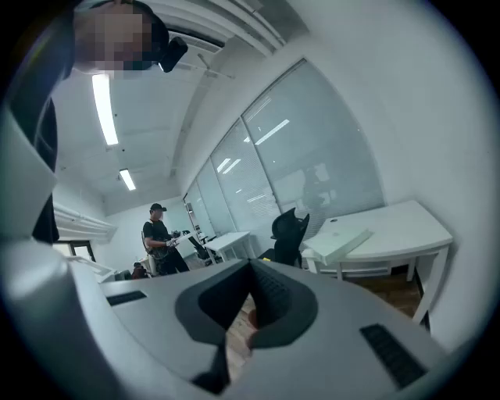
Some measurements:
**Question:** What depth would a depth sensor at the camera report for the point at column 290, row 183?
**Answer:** The z-distance from the camera to the point at column 290, row 183 is 1.24 m.

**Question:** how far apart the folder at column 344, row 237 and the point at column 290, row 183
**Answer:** From the folder at column 344, row 237 to the point at column 290, row 183 it is 0.82 m.

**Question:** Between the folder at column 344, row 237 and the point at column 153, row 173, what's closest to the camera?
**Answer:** In the comparison between the folder at column 344, row 237 and the point at column 153, row 173, the closer to the camera is the folder at column 344, row 237.

